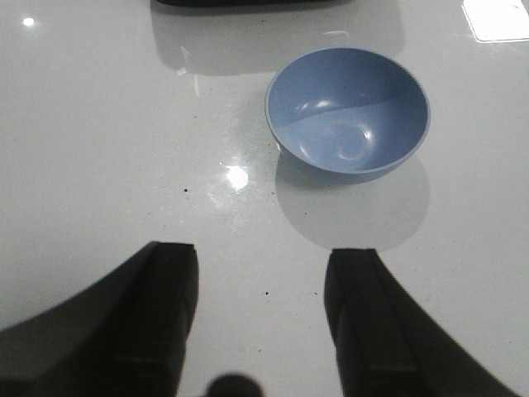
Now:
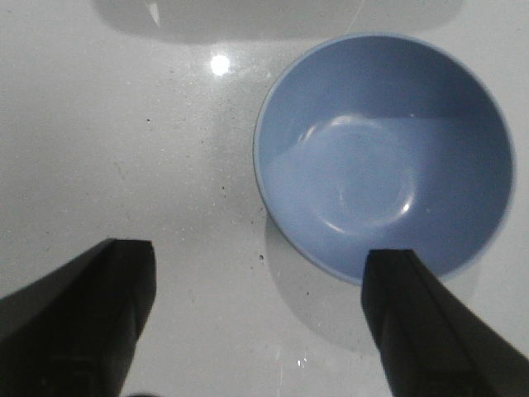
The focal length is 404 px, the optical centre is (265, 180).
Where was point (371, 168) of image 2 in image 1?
[345, 136]
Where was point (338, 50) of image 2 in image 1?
[313, 57]
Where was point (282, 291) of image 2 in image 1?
[289, 212]
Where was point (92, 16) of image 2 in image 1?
[159, 64]
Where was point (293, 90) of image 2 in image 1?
[287, 82]
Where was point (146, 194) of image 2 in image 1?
[195, 159]
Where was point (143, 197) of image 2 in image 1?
[192, 161]
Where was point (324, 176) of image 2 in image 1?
[313, 142]
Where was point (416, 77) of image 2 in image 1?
[364, 73]
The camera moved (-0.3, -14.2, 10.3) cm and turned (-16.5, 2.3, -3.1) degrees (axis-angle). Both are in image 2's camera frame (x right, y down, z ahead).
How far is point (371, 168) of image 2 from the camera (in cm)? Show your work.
Same point in image 1: (345, 136)
Lens distortion: small
Corrected for the turn = (345, 136) rotated by (16.5, -2.3, 3.1) degrees = (339, 16)
Disparity in y = 16 - 168 = -152 px
Pixels from centre = 16 - 180 = -164 px
Depth = (focal length * move down - pixels from centre * move ahead) / disparity = (404 * (-14.2) - (-164) * 10.3) / (-152) = (-5736.8 - (-1689.2)) / (-152) = -4047.6 / (-152) = 26.6 cm
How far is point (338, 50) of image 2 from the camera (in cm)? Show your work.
Same point in image 1: (313, 57)
Lens distortion: small
Corrected for the turn = (313, 57) rotated by (16.5, -2.3, 3.1) degrees = (313, -83)
Disparity in y = -83 - 50 = -133 px
Pixels from centre = -83 - 180 = -263 px
Depth = (focal length * move down - pixels from centre * move ahead) / disparity = (404 * (-14.2) - (-263) * 10.3) / (-133) = (-5736.8 - (-2708.9)) / (-133) = -3027.9 / (-133) = 22.8 cm
